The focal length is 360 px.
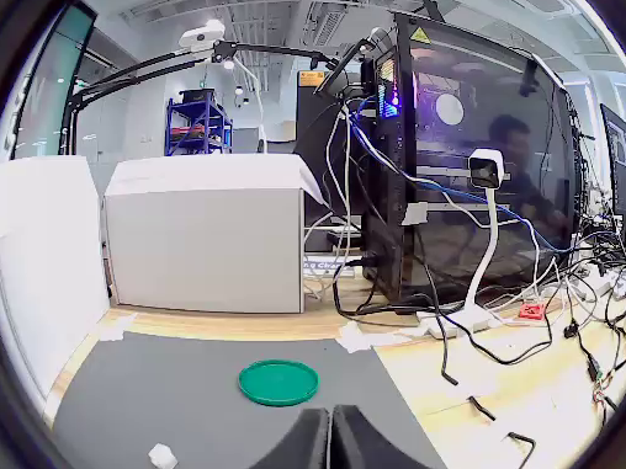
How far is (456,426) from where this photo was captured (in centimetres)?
23.9

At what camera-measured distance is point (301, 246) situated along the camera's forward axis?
1.675ft

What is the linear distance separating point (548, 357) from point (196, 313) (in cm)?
53.5

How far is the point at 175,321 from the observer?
478 mm

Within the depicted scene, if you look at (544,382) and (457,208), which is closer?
(544,382)

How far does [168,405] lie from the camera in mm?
272

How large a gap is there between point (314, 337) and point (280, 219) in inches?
6.74

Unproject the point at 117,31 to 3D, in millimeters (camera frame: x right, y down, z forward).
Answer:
(-2203, -2192, 2266)

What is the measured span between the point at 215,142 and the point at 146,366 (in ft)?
16.402

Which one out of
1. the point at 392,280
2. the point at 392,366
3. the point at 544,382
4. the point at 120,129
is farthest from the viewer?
the point at 120,129

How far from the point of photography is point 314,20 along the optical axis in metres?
3.870

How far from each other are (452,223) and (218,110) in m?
5.011

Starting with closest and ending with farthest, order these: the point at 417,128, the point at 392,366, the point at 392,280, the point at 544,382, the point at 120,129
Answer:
the point at 544,382 → the point at 392,366 → the point at 417,128 → the point at 392,280 → the point at 120,129

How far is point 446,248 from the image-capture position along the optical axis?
1.686 feet

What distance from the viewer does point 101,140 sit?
10.932 feet

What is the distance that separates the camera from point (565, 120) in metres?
0.488

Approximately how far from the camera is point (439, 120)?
1.524 feet

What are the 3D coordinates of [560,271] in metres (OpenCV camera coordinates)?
(0.529, 0.086, 0.549)

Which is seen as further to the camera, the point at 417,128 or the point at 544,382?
the point at 417,128

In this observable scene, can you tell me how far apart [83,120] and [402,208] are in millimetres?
3843

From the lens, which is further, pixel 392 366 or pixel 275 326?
pixel 275 326

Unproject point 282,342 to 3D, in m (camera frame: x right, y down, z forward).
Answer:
(-0.040, 0.142, 0.438)

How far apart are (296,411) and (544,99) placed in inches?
26.92
